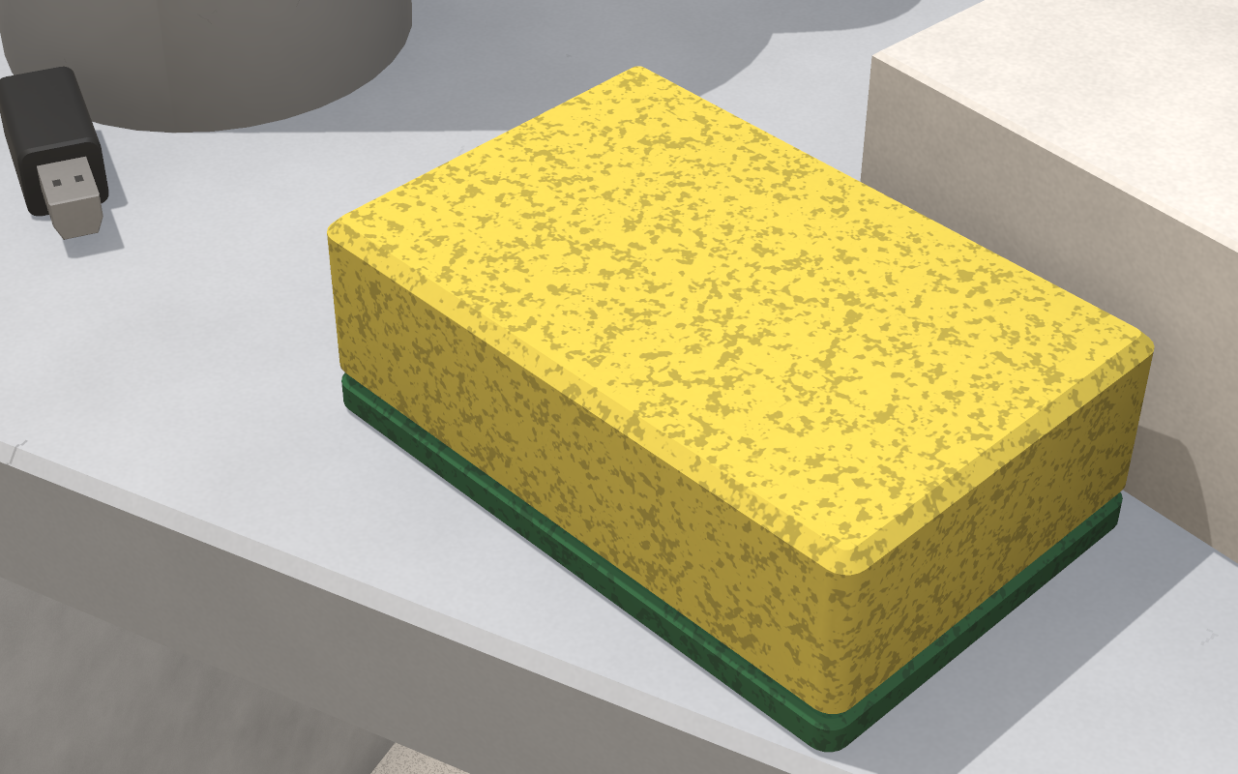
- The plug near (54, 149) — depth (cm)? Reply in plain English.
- Looks like 34.8 cm.
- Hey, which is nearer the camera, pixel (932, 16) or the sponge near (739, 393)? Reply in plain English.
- the sponge near (739, 393)
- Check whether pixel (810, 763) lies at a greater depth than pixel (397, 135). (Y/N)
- N.
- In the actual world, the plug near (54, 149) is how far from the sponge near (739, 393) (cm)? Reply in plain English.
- Approximately 13.9 cm.
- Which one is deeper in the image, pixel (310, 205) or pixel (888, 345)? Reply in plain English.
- The more distant is pixel (310, 205).
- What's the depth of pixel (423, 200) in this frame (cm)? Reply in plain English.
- Looks like 30.0 cm.
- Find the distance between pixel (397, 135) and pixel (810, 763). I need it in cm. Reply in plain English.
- I get 15.4 cm.
